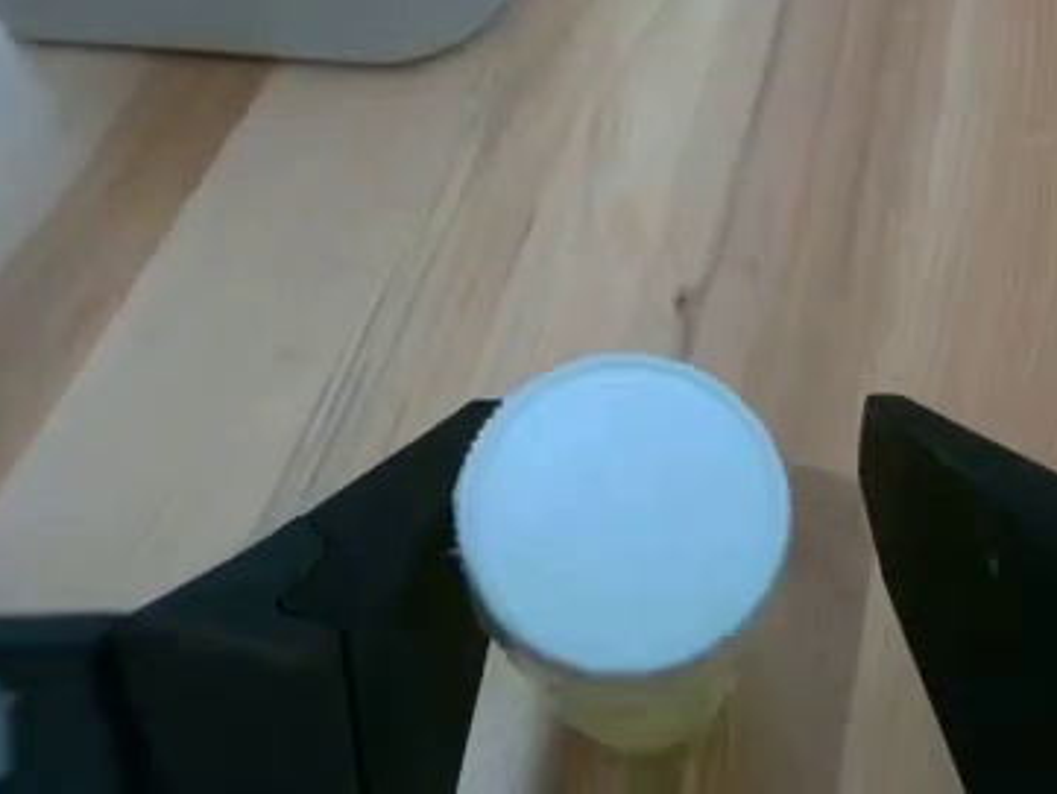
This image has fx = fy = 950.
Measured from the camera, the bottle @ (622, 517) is 7.9 centimeters away.
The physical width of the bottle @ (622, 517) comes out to 2.8 centimeters.
